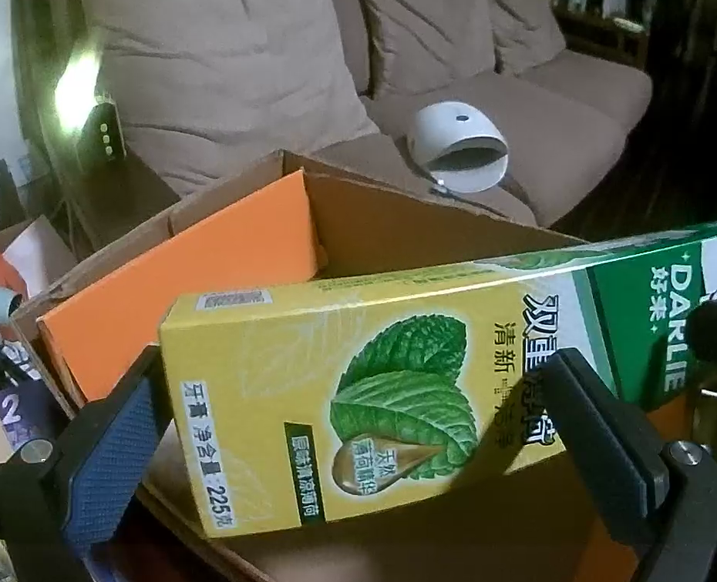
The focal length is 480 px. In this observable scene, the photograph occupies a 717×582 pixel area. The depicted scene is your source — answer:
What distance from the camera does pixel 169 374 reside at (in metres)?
0.090

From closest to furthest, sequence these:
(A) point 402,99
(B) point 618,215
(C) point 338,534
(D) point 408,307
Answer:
(D) point 408,307 < (C) point 338,534 < (A) point 402,99 < (B) point 618,215

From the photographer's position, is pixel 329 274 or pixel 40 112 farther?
pixel 40 112

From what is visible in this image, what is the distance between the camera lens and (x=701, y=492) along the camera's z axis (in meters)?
0.059

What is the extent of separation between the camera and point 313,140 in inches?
33.07

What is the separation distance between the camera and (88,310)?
0.240m

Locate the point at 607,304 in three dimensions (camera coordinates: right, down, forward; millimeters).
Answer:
(67, 5, 116)

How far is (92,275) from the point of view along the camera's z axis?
0.254 metres

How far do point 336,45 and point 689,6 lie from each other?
3285 millimetres

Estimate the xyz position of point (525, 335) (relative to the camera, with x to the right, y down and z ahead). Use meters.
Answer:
(0.040, 0.011, 0.109)

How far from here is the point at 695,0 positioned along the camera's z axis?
2.339 meters

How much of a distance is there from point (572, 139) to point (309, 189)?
0.868 m

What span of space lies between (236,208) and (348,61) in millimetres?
848

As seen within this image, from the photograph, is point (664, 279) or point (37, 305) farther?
point (37, 305)

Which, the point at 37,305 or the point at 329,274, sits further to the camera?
the point at 329,274

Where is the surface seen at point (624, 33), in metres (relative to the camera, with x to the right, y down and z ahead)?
(1.049, -0.961, 1.432)

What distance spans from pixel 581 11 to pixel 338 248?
199.0 centimetres

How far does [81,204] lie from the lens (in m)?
0.451

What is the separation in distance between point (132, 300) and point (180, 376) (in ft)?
0.658

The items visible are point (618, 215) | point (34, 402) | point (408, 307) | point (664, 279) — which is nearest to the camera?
point (408, 307)

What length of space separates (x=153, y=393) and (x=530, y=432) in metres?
0.093

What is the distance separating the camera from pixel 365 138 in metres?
0.911

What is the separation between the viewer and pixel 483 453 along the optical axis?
0.371ft
